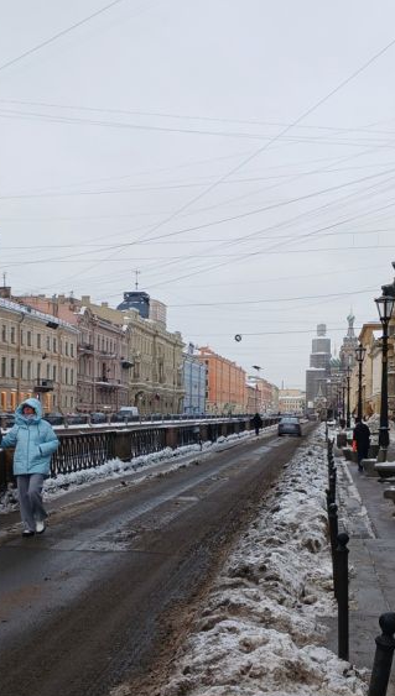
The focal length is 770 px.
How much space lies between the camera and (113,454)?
21.1 meters

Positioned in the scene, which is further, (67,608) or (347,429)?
(347,429)

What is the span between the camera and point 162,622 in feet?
20.8

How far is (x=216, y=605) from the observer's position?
627 cm

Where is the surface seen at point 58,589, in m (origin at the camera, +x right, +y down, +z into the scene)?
(-1.33, 2.31, 7.36)

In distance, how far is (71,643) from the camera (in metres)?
5.77

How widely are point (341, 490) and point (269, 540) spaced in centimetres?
844

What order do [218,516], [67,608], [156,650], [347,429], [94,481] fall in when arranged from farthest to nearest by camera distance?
[347,429] → [94,481] → [218,516] → [67,608] → [156,650]

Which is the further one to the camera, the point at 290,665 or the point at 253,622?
the point at 253,622

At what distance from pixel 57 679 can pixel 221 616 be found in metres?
1.40

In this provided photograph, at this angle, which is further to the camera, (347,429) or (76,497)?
(347,429)

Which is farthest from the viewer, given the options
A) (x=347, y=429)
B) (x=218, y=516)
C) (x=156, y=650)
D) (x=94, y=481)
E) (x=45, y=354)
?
(x=45, y=354)

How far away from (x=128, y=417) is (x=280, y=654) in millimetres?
66562

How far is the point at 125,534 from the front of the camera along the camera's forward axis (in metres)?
10.5

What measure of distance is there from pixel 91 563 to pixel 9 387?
6282cm

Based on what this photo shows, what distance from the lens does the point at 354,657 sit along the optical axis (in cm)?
538

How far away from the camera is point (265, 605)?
6096 millimetres

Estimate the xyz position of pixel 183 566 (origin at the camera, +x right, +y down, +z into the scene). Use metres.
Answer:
(-0.15, 2.43, 8.52)

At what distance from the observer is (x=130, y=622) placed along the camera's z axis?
635 centimetres

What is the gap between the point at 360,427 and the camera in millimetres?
23096

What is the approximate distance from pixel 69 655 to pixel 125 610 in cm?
128

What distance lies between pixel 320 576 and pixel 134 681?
306 cm

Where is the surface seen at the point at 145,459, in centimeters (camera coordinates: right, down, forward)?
(-161, 346, 2397)
